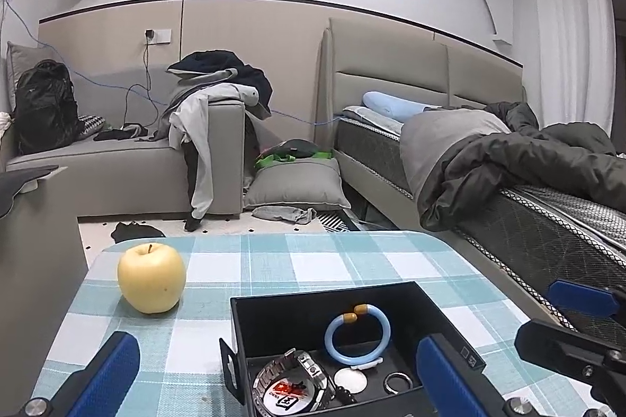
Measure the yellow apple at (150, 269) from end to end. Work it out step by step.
True size ≈ 7.5 cm
Opposite edges: (149, 242), (154, 314)
Size in pixels = √((154 - 149)² + (314 - 242)²) = 72 px
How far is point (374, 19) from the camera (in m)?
1.673
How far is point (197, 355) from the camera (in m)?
0.291
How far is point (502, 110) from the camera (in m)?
1.316
